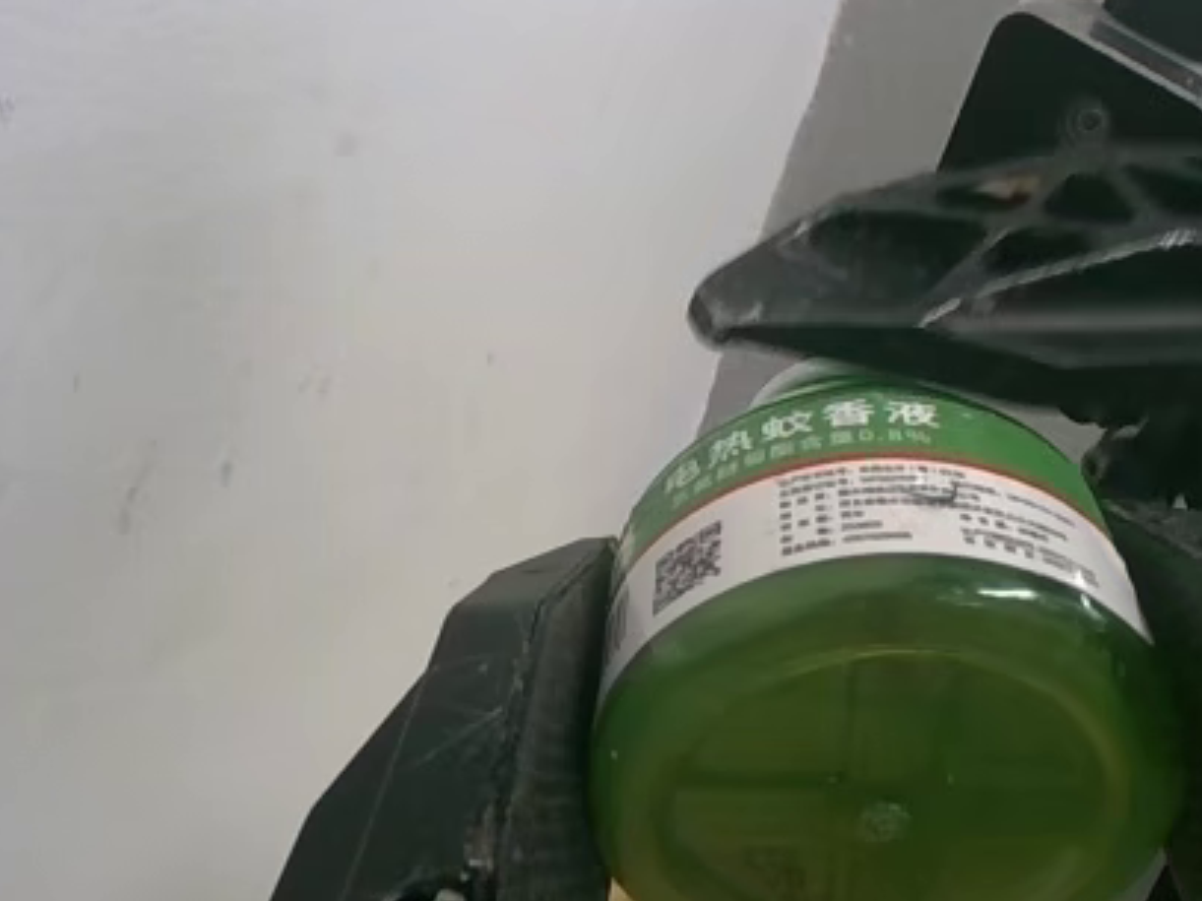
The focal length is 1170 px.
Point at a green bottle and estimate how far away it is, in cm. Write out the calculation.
Position in the image: (884, 740)
Edges: (609, 644), (1172, 718)
Size in pixels = √((1172 - 609)² + (718 - 644)²) = 568 px
Actual size ≈ 3.8 cm
Depth = focal length × actual size / size in pixels = 1170 × 3.8 / 568 = 7.8 cm
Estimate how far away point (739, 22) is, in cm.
51.2
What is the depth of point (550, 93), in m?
0.353
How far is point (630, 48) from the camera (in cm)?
40.4
